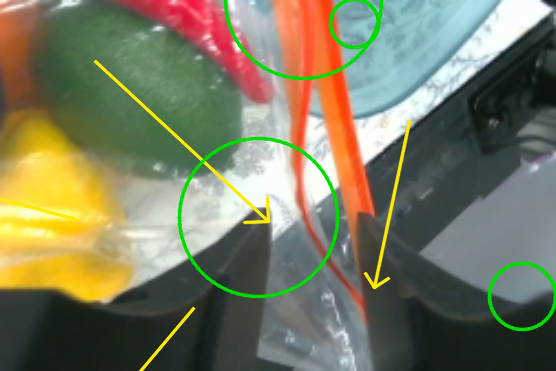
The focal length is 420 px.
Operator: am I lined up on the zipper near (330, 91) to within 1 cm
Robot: No.
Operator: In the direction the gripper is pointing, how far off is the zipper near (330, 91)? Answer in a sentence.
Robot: The approach-axis offset between the TCP and the zipper near (330, 91) is 4 cm.
